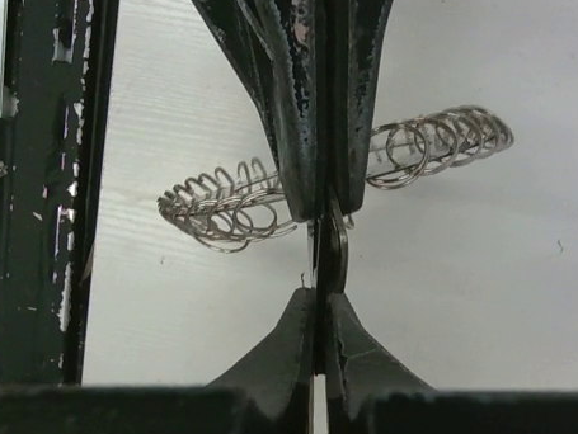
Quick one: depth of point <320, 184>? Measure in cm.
roughly 10.4 centimetres
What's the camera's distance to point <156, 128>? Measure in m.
roughly 0.316 metres
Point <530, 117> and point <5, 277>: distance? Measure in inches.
roughly 13.9 inches
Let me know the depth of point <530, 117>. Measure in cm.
roughly 31.1 centimetres
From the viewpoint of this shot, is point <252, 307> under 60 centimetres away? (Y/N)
Y
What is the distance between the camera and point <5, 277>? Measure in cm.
roughly 32.8 centimetres
